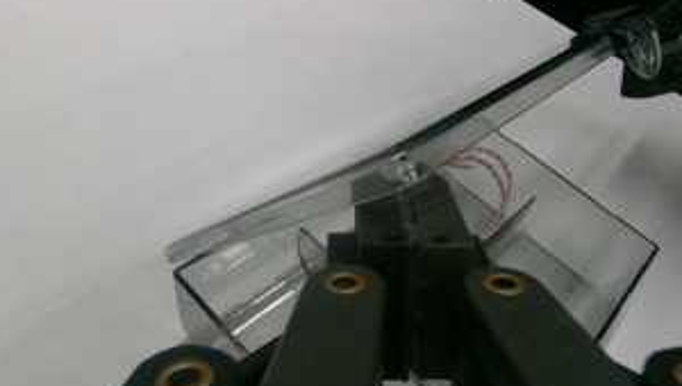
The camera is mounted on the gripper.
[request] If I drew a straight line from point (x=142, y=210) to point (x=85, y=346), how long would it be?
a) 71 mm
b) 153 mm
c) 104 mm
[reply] a
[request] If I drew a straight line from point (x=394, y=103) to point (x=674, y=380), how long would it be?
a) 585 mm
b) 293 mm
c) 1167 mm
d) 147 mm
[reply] b
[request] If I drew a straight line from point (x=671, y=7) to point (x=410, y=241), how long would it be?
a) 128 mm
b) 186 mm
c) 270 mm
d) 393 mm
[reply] c
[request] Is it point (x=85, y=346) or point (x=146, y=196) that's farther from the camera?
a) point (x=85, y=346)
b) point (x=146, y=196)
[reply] b
